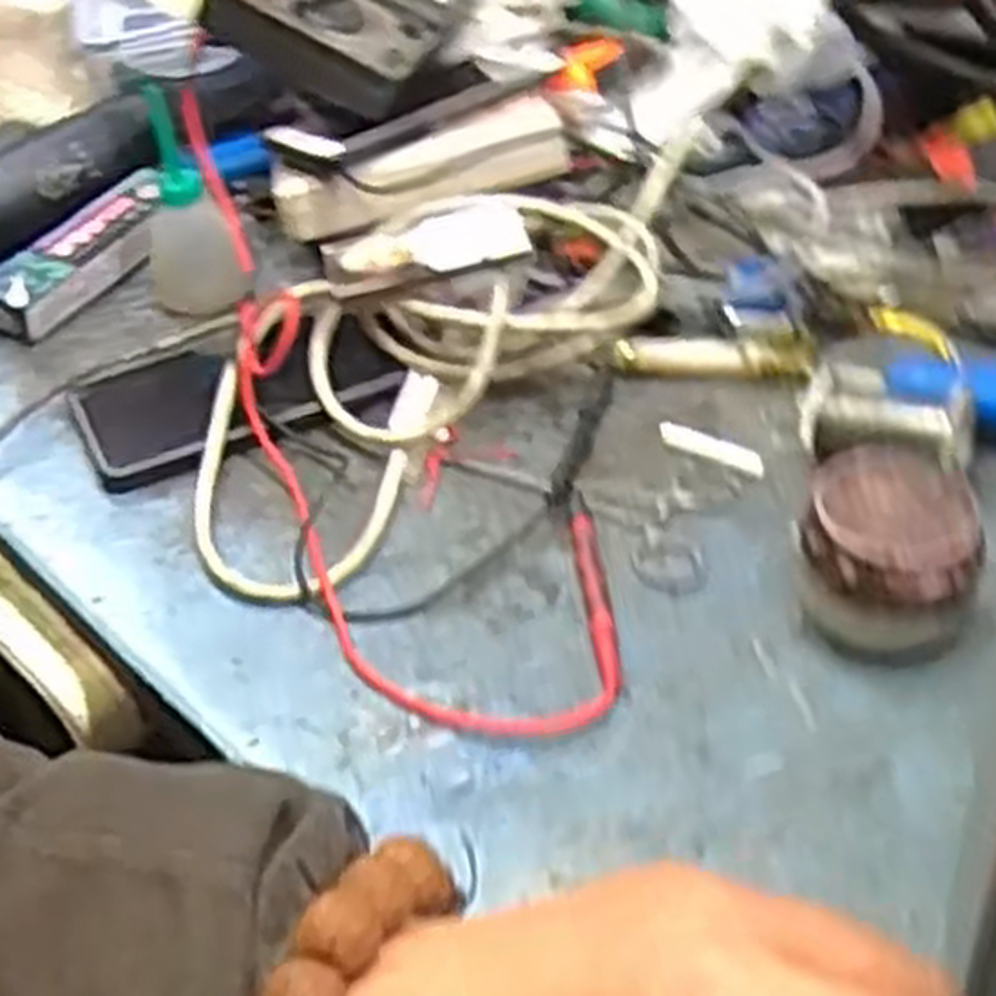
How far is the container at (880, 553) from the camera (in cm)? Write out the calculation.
Opposite edges: (892, 442), (892, 665)
Real span ≈ 8.1 cm
Apparent span = 665 − 442 = 223 px
Focal length ≈ 1410 px
Depth = focal length × real span ÷ apparent span = 1410 × 8.1 ÷ 223 = 51.2 cm
